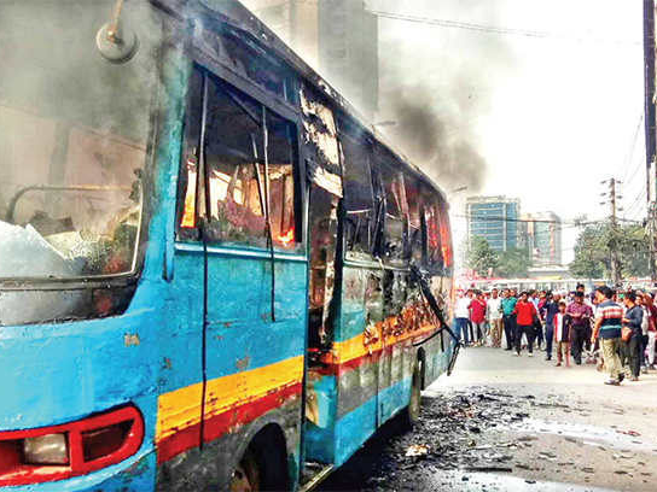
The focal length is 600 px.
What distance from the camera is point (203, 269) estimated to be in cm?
270

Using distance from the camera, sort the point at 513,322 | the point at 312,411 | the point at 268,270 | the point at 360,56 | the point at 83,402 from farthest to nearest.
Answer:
1. the point at 360,56
2. the point at 513,322
3. the point at 312,411
4. the point at 268,270
5. the point at 83,402

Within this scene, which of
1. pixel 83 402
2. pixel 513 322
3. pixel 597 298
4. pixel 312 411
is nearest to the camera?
pixel 83 402

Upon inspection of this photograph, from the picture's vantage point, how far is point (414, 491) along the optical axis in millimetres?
5258

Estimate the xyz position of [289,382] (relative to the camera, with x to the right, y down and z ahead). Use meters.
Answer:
(-0.24, 0.82, 3.60)

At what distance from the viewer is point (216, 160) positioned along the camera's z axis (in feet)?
9.66

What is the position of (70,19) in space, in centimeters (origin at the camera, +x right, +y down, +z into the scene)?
(-111, -97, 260)

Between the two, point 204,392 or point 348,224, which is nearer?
point 204,392

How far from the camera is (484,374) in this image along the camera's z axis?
12355 mm

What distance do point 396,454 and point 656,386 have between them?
700 cm

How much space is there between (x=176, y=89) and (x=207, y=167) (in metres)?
0.40

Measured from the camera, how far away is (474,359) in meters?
15.0

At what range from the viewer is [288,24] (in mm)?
48090

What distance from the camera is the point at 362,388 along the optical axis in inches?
207

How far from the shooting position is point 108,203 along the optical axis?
8.39 feet

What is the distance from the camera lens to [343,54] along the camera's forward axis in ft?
162

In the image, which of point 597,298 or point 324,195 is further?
point 597,298

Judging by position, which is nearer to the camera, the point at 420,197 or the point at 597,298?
the point at 420,197

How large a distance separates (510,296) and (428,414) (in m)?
9.53

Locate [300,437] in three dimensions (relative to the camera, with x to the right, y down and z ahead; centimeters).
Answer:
(-18, 121, 378)

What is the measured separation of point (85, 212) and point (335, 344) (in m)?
2.47

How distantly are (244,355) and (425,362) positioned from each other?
5.66m

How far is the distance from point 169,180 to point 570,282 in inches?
1727
